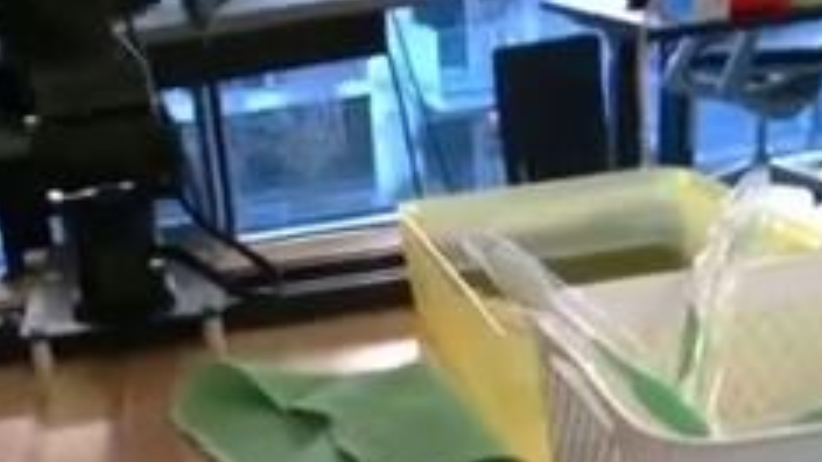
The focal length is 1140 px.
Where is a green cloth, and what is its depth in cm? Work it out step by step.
Location: (365, 439)
Opposite edges: (201, 448), (501, 448)
Size in the image = 501 − 201 = 300 px
Real size ≈ 14.8 cm
Depth = focal length × real size ÷ size in the image = 1140 × 14.8 ÷ 300 = 56.2 cm
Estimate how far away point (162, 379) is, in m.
0.658
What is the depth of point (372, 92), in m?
3.811
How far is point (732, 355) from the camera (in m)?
0.474
